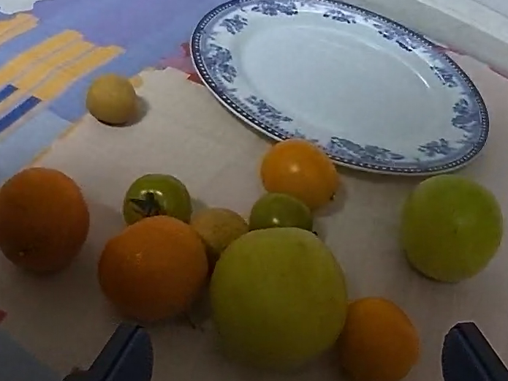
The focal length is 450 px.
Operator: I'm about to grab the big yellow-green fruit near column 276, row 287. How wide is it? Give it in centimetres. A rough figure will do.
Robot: 5 cm
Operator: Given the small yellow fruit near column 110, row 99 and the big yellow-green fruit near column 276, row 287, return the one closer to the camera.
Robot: the big yellow-green fruit
